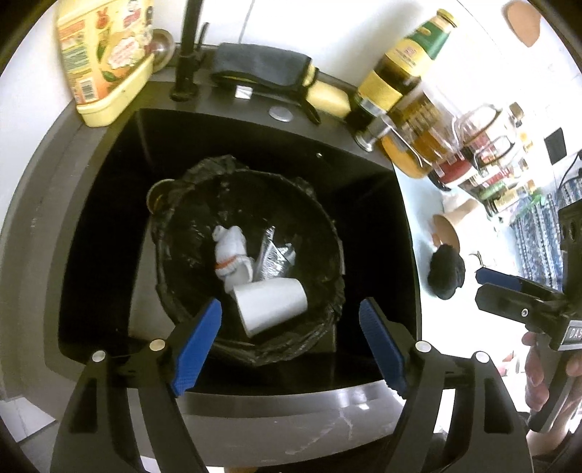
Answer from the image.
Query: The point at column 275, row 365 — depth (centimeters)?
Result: 23.3
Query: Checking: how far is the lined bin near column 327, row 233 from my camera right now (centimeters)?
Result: 31.2
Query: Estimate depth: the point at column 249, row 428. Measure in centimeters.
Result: 14.5
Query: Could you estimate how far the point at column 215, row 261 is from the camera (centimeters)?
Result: 35.3
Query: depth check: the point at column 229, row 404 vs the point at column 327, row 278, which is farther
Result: point at column 327, row 278
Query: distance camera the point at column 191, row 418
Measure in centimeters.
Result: 13.1
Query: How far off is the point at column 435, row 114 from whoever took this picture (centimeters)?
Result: 23.3
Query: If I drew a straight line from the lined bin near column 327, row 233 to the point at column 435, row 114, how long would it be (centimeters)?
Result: 24.3
